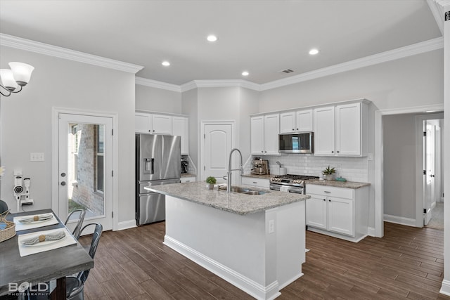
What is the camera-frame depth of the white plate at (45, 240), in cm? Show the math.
Opposite edges: (25, 245), (62, 236)
Real size across the line of sight: about 26.9 cm
Size in pixels = sqrt((62 - 25)^2 + (245 - 236)^2) = 38 px
Focal length: about 260 px
Depth = focal length * real size / size in pixels = 260 * 26.9 / 38 = 184.1 cm
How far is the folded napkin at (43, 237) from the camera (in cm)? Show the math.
Opposite edges: (21, 243), (65, 233)
Real size across the line of sight: about 33.0 cm
Size in pixels = sqrt((65 - 21)^2 + (243 - 233)^2) = 45 px
Depth = focal length * real size / size in pixels = 260 * 33.0 / 45 = 190.7 cm
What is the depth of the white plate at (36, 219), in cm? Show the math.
Opposite edges: (18, 221), (54, 217)
Real size across the line of sight: about 33.5 cm
Size in pixels = sqrt((54 - 18)^2 + (221 - 217)^2) = 36 px
Depth = focal length * real size / size in pixels = 260 * 33.5 / 36 = 241.9 cm
